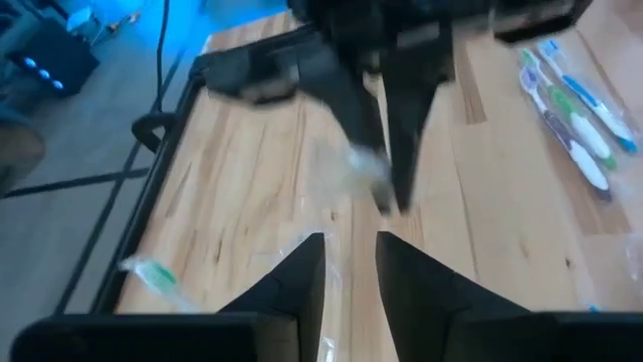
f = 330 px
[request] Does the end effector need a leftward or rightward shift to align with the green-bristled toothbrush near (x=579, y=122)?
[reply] Right
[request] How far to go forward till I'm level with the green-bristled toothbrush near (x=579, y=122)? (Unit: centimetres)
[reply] 24.9 centimetres
